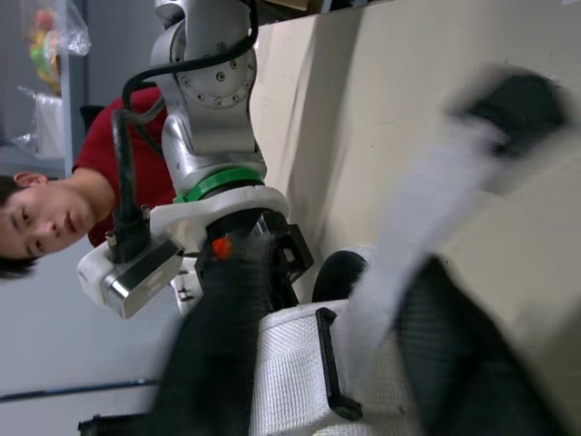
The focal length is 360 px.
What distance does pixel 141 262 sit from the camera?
168mm

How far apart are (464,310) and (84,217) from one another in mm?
822

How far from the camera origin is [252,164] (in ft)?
0.751

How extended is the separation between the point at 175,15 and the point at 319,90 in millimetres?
105

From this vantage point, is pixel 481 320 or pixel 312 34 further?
pixel 312 34

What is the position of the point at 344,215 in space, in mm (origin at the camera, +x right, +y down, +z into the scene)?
(31, -3, 214)

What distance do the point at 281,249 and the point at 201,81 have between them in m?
0.111

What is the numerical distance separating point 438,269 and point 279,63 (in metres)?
0.316

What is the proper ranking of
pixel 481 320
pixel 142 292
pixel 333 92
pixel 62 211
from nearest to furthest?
1. pixel 481 320
2. pixel 142 292
3. pixel 333 92
4. pixel 62 211

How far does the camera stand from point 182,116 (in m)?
0.220

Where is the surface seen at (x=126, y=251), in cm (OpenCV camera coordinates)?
(-7.6, 1.4, 16.4)

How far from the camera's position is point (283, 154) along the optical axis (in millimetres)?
309

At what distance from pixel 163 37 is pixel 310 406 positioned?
0.220 meters

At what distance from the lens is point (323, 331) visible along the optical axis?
0.302ft

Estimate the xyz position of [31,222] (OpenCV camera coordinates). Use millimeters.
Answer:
(-506, 4, 686)

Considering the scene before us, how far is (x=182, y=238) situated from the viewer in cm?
18.8

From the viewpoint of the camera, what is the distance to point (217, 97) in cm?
21.9

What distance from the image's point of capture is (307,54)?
28.2 centimetres

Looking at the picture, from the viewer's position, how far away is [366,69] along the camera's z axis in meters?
0.206

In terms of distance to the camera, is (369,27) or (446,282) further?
(369,27)

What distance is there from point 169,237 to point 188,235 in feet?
0.042

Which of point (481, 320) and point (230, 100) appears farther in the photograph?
point (230, 100)

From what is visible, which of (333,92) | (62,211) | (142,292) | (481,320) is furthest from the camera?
(62,211)
